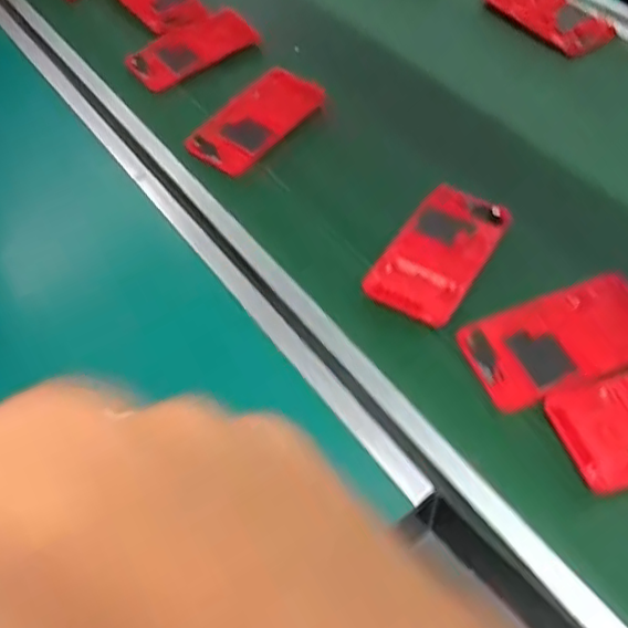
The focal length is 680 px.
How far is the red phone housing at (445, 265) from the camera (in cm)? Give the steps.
Opposite edges: (473, 196), (398, 313)
Real size ≈ 9.7 cm
Apparent size = √((473 - 398)² + (313 - 196)²) = 139 px
Depth = focal length × real size / apparent size = 680 × 9.7 / 139 = 47.5 cm
